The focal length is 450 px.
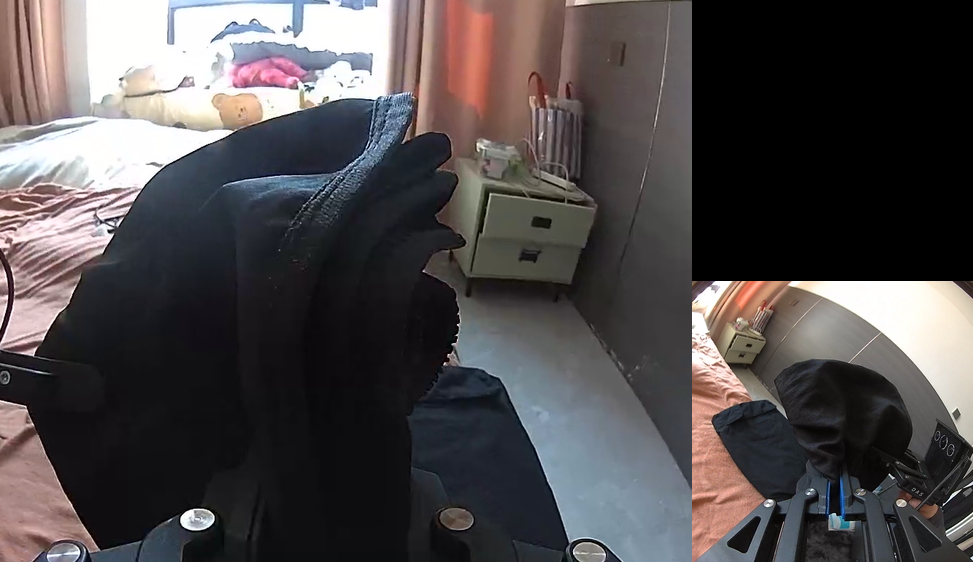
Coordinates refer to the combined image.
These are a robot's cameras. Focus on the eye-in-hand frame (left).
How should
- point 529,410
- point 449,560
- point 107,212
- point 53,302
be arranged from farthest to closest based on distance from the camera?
point 529,410 → point 107,212 → point 53,302 → point 449,560

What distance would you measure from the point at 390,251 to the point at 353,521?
0.181ft

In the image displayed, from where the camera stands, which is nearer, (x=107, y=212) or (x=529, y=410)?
(x=107, y=212)

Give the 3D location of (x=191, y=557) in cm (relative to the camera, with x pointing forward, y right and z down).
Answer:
(6.5, -2.7, 4.8)

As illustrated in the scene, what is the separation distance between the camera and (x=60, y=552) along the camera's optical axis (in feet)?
0.190

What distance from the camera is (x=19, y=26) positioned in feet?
4.251

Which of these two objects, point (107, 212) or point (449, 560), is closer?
point (449, 560)

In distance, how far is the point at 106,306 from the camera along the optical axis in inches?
5.96

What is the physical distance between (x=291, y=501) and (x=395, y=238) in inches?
2.23

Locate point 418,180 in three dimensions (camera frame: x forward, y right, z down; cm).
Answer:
(9.1, 1.5, -2.1)

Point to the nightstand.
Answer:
(532, 230)

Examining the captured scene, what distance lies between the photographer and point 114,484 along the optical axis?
14.5 cm

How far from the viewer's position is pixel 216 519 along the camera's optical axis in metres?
0.075

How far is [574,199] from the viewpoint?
1294 millimetres

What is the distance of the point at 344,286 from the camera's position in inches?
3.17

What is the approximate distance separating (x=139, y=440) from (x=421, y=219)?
0.420 feet

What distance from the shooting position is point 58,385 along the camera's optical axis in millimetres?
146
